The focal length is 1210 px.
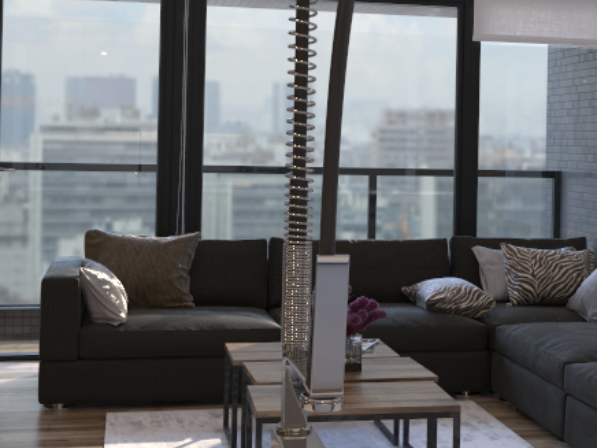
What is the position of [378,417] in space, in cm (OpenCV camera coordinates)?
(26, 61, 388)

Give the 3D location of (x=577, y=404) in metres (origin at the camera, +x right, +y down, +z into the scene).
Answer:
(1.06, 0.69, 4.61)

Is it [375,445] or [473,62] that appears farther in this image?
[473,62]

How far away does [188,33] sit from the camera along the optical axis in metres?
6.67

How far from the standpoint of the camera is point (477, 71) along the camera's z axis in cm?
695

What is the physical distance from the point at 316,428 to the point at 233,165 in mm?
2100

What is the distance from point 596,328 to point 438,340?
74 centimetres

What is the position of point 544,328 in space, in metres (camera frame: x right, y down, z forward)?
(1.10, 0.47, 5.40)

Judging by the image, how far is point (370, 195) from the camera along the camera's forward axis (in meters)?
6.93

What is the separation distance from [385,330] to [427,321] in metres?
0.22

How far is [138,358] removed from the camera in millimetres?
5528

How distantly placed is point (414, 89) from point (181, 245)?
5.60ft

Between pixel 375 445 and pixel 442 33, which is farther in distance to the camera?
pixel 442 33

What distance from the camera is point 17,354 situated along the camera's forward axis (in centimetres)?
672

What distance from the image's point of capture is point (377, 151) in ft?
22.7

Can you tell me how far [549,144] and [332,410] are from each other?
6383mm

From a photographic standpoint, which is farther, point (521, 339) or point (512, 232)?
point (512, 232)

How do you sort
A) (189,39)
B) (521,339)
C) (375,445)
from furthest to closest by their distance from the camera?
(189,39), (521,339), (375,445)

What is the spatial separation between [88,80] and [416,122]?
183 cm

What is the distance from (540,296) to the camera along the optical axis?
608cm

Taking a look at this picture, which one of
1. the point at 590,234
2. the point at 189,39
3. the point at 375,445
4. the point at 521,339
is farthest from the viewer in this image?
the point at 590,234

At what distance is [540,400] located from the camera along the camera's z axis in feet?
16.5

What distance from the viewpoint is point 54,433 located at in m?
5.08
